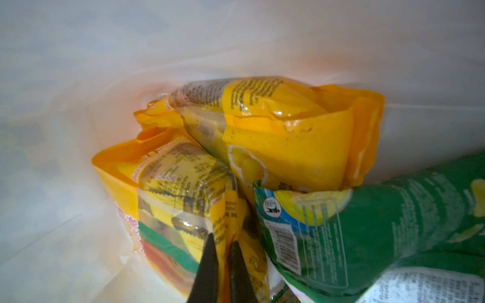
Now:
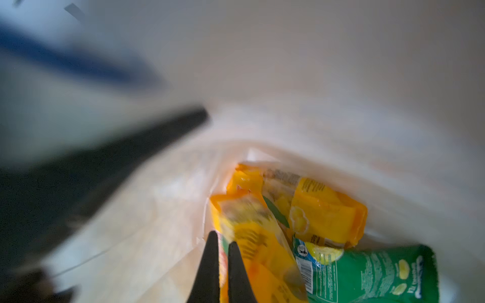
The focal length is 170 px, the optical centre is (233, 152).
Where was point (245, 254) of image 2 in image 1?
moved
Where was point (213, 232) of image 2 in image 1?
moved
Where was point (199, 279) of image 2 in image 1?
on the gripper
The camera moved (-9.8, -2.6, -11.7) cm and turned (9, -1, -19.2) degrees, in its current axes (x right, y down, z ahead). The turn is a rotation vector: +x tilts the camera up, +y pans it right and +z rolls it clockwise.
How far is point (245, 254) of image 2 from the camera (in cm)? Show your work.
Match in image 1: it moved, so can't triangulate
Depth by eye ≈ 10.6 cm
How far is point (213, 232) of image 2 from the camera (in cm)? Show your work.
Match in image 1: it moved, so can't triangulate
Depth by eye ≈ 9.9 cm
